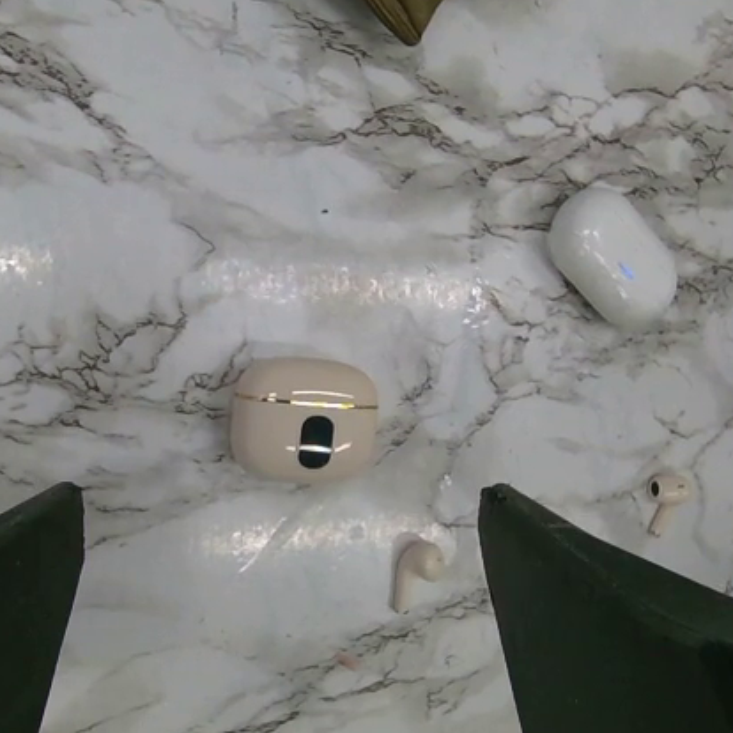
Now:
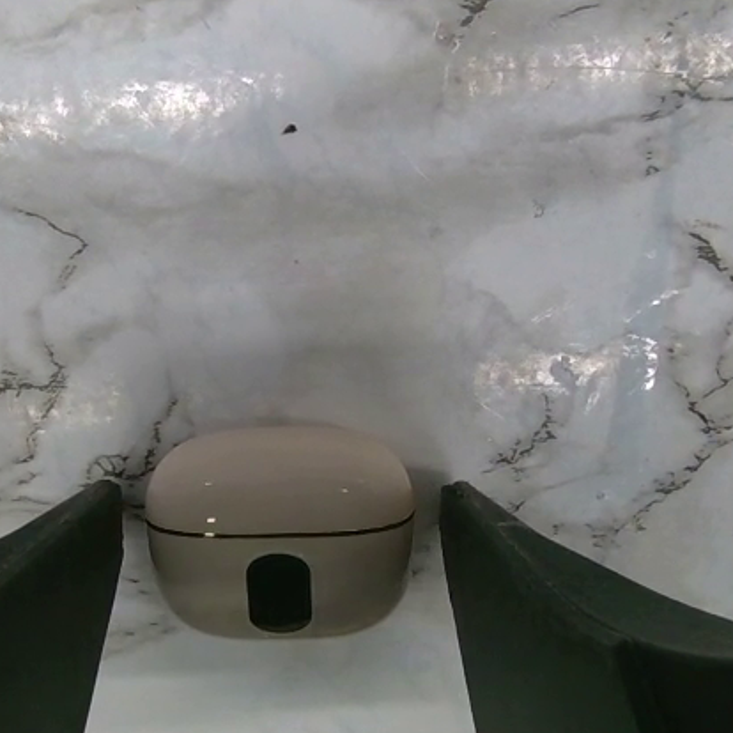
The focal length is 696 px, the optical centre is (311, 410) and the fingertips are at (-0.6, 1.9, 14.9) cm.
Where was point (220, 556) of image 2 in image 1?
[290, 415]
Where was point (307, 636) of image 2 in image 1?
[323, 473]
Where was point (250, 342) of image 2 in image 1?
[290, 315]
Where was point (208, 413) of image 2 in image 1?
[261, 353]
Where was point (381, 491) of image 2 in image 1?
[368, 389]
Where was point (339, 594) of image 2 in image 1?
[345, 443]
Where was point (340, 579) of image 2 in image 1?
[347, 434]
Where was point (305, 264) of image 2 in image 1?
[323, 278]
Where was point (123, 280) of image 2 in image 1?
[230, 271]
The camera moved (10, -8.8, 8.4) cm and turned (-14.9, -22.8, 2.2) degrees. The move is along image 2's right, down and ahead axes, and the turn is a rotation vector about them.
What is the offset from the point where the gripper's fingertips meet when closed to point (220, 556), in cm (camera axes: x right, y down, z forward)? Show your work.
In image 1: (290, 415)
Lens distortion: small
With the camera's turn undone = (290, 415) rotated by (14.9, 22.8, -2.2) degrees = (582, 216)
Parallax in x = 582 - 220 = 362 px
Pixels from centre = 582 - 311 = 271 px
Depth = (focal length · move right - pixels from centre · move ahead) / parallax = (696 · 10 - 271 · 8.4) / 362 = (6960 - 2276.4) / 362 = 4683.6 / 362 = 12.9 cm
Right of the camera = (x - centre x) · depth / focal length = (220 - 311) · 12.9 / 696 = -1.7 cm
Down from the camera = (y - centre y) · depth / focal length = (556 - 410) · 12.9 / 696 = 2.7 cm
Offset = (right, down, depth) - fingertips = (-1.7, 2.7, 12.9) - (-0.6, 1.9, 14.9) = (-1.1, 0.8, -2.0) cm
Would the fingertips close on that exact spot? maybe
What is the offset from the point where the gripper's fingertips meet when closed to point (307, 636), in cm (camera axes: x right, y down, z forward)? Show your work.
In image 1: (323, 473)
Lens distortion: small
With the camera's turn undone = (323, 473) rotated by (14.9, 22.8, -2.2) degrees = (620, 279)
Parallax in y = 279 - 636 = -357 px
Pixels from centre = 279 - 410 = -131 px
Depth = (focal length · move down - pixels from centre · move ahead) / parallax = (696 · (-8.8) - (-131) · 8.4) / (-357) = (-6124.8 - (-1100.4)) / (-357) = -5024.4 / (-357) = 14.1 cm
Right of the camera = (x - centre x) · depth / focal length = (307 - 311) · 14.1 / 696 = -0.1 cm
Down from the camera = (y - centre y) · depth / focal length = (636 - 410) · 14.1 / 696 = 4.6 cm
Offset = (right, down, depth) - fingertips = (-0.1, 4.6, 14.1) - (-0.6, 1.9, 14.9) = (0.5, 2.7, -0.8) cm
Would the fingertips close on that exact spot? maybe
